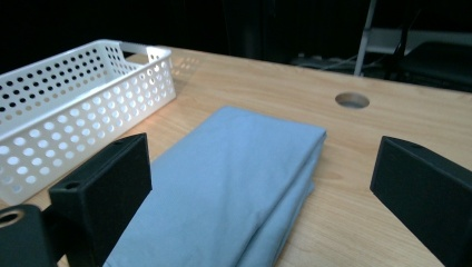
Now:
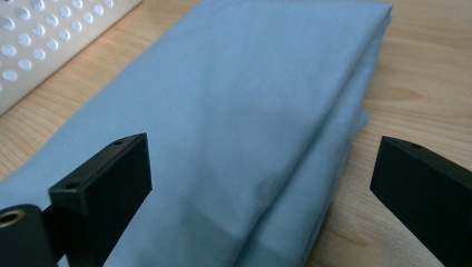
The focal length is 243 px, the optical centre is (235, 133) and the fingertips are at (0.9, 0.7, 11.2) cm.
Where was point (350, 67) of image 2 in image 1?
[303, 159]
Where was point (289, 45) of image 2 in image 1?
[273, 144]
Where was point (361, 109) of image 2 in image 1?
[310, 182]
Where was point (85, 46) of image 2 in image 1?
[136, 124]
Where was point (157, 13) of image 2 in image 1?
[187, 108]
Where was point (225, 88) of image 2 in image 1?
[238, 165]
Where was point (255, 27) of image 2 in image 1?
[254, 131]
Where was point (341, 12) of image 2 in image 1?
[300, 130]
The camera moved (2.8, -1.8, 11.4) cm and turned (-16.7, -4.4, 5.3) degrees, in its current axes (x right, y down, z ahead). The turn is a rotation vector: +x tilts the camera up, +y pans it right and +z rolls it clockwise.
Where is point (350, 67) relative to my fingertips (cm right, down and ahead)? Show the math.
In image 1: (303, 159)
Lens distortion: small
Corrected for the turn = (303, 159) rotated by (16.7, 4.4, -5.3) degrees = (324, 80)
Disparity in x = 324 − 350 = -26 px
Pixels from centre = 324 − 235 = 89 px
Depth = (focal length × move right − pixels from centre × move ahead) ÷ disparity = (243 × 2.8 − 89 × 11.4) ÷ (-26) = (680.4 − 1014.6) ÷ (-26) = -334.2 ÷ (-26) = 12.9 cm
Right of the camera = (x − centre x) × depth ÷ focal length = (350 − 235) × 12.9 ÷ 243 = 6.1 cm
Down from the camera = (y − centre y) × depth ÷ focal length = (67 − 133) × 12.9 ÷ 243 = -3.5 cm
Offset = (right, down, depth) − fingertips = (6.1, -3.5, 12.9) − (0.9, 0.7, 11.2) = (5.2, -4.2, 1.7) cm
Would closing now pinch that exact spot? no
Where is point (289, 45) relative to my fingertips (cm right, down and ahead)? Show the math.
In image 1: (273, 144)
Lens distortion: small
Corrected for the turn = (273, 144) rotated by (16.7, 4.4, -5.3) degrees = (292, 67)
Disparity in y = 67 − 45 = 22 px
Pixels from centre = 67 − 133 = -66 px
Depth = (focal length × move down − pixels from centre × move ahead) ÷ disparity = (243 × (-1.8) − (-66) × 11.4) ÷ 22 = (-437.4 − (-752.4)) ÷ 22 = 315 ÷ 22 = 14.3 cm
Right of the camera = (x − centre x) × depth ÷ focal length = (289 − 235) × 14.3 ÷ 243 = 3.2 cm
Down from the camera = (y − centre y) × depth ÷ focal length = (45 − 133) × 14.3 ÷ 243 = -5.2 cm
Offset = (right, down, depth) − fingertips = (3.2, -5.2, 14.3) − (0.9, 0.7, 11.2) = (2.3, -5.9, 3.1) cm
Would closing now pinch that exact spot? no
